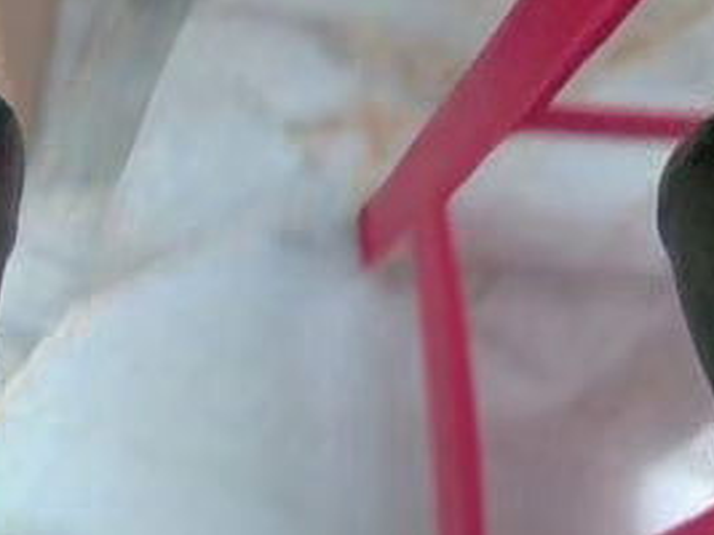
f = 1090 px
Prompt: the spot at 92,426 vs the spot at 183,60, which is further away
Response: spot at 183,60

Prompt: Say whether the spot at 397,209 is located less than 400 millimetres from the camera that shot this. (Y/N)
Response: N.

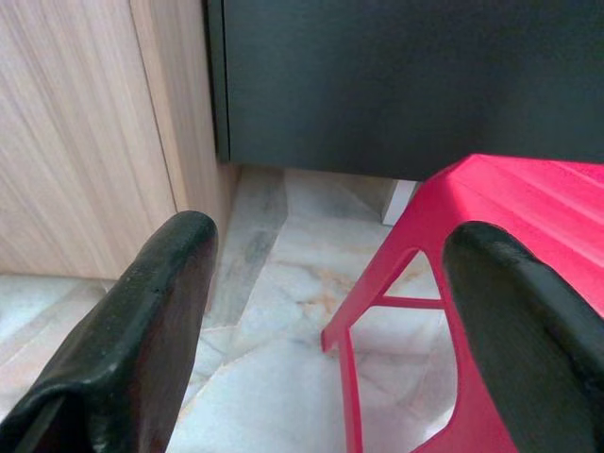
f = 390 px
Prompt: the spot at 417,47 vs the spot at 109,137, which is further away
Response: spot at 417,47

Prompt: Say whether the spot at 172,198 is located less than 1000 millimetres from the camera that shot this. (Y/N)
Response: Y.

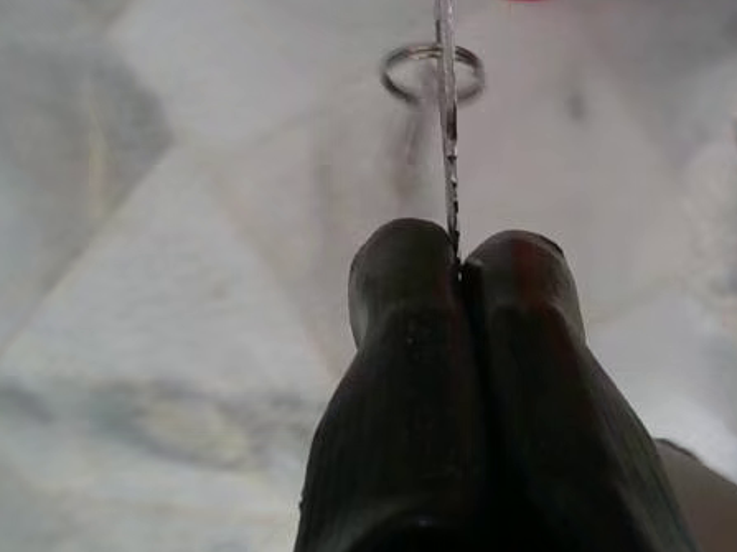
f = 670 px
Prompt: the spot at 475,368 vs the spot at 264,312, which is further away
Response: spot at 264,312

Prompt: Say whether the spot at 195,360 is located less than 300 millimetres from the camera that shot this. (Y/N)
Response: N.

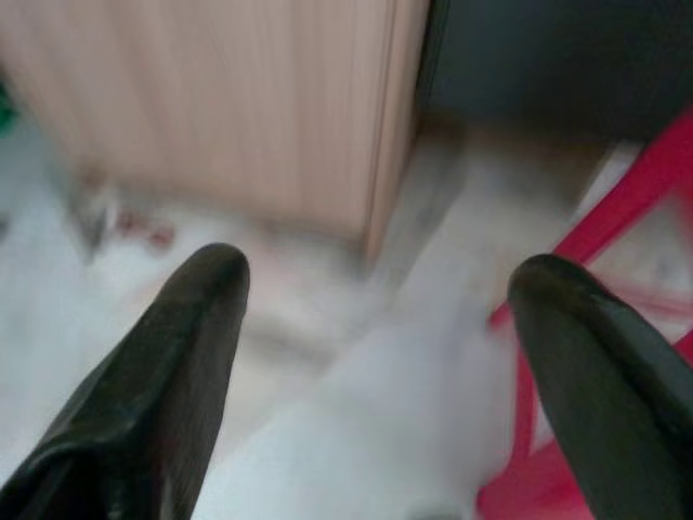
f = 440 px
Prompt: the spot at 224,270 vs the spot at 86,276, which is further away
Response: spot at 86,276

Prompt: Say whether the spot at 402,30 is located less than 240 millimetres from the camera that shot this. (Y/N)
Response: N.

